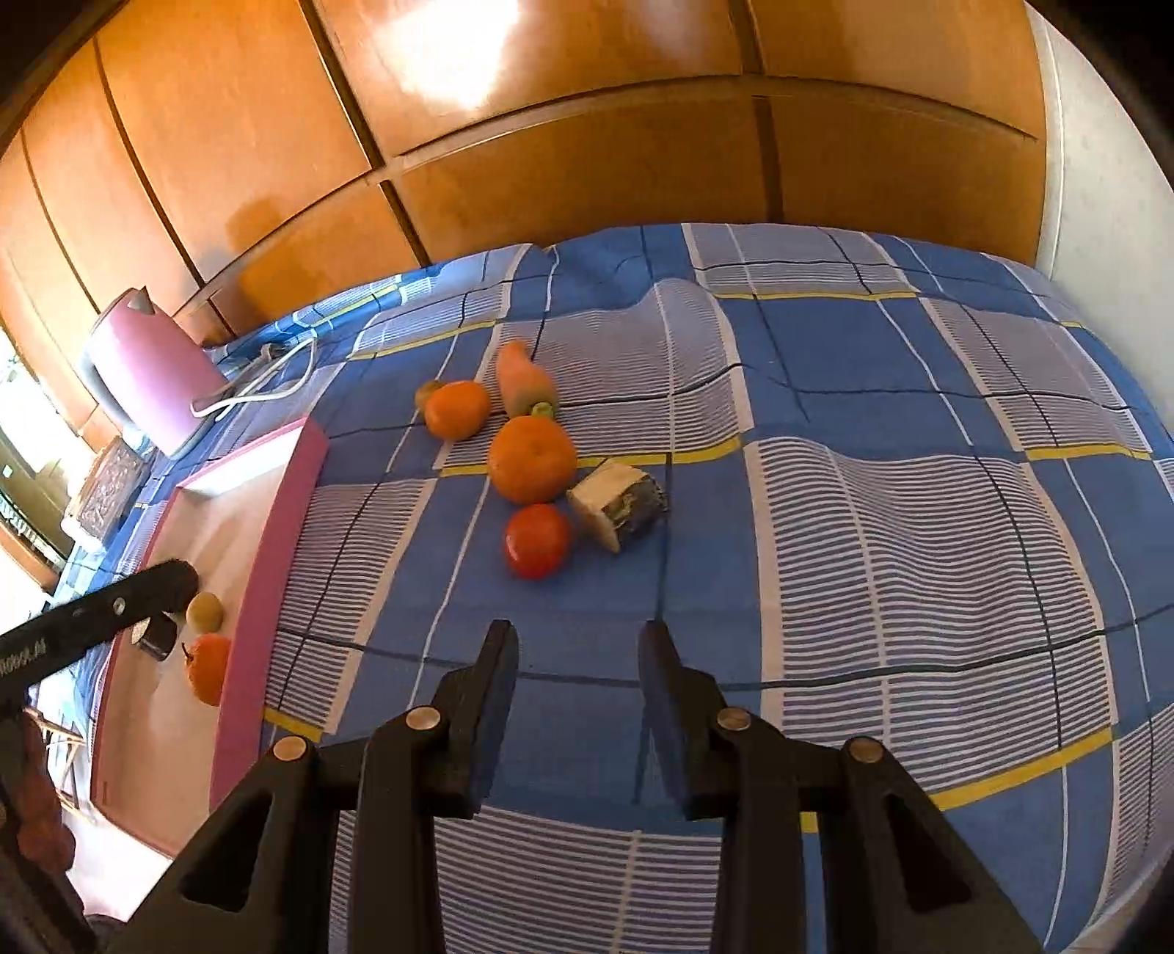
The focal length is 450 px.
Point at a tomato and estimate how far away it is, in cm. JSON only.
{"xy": [538, 540], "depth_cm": 17.2}
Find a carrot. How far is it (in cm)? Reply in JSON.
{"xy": [523, 382], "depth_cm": 23.7}
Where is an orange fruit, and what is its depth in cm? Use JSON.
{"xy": [208, 666], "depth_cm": 15.7}
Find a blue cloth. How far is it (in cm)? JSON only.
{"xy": [881, 514], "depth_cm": 15.4}
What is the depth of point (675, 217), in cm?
37.7
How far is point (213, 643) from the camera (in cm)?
16.7
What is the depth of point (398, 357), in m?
0.36
